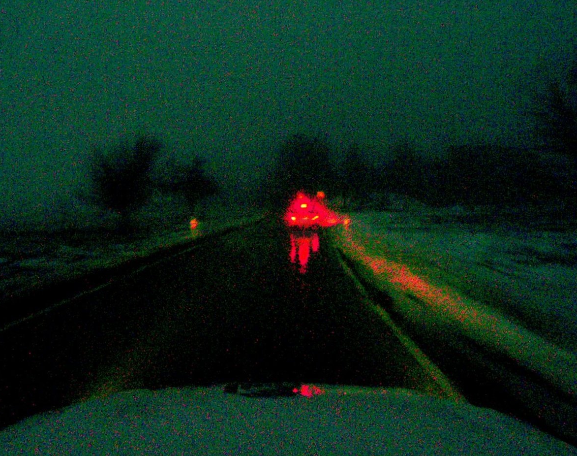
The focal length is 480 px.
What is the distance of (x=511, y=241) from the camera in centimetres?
1817

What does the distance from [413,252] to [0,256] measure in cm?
1463

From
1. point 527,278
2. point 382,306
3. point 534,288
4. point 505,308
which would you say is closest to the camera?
point 505,308

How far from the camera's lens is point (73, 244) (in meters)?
20.5

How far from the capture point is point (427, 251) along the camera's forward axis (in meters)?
14.8

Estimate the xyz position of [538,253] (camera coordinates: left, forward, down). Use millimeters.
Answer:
(-6723, 13510, 650)

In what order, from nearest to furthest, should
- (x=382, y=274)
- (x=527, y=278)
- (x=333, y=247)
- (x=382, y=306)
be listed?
(x=382, y=306), (x=527, y=278), (x=382, y=274), (x=333, y=247)

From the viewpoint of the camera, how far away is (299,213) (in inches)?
1055

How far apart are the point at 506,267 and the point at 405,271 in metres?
2.86

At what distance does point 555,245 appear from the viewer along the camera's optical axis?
16.2 meters

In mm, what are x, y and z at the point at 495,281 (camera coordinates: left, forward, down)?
(-3704, 8979, 935)

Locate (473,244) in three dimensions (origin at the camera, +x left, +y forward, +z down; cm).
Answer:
(-649, 1744, 52)

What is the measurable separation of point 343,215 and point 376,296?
1310 cm

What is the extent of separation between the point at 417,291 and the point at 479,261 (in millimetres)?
4592

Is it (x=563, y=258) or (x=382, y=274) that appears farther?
(x=563, y=258)

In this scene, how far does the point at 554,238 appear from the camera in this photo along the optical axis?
61.1ft

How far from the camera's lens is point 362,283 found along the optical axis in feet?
31.0

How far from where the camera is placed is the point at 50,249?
19.4 metres

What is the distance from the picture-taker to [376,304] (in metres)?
7.46

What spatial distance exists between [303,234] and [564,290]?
1855 centimetres

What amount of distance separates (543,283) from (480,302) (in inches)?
122

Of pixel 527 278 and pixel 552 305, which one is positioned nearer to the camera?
pixel 552 305

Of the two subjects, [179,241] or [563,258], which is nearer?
[563,258]
